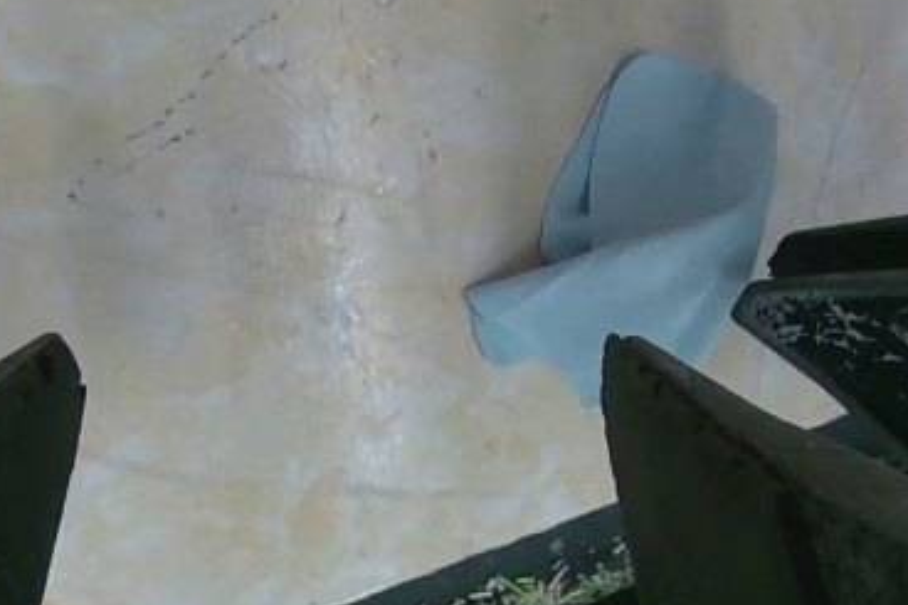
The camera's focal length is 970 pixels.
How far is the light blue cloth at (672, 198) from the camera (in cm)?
30.6
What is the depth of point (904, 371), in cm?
21.7
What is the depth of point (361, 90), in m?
0.252
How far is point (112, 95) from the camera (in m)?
0.228
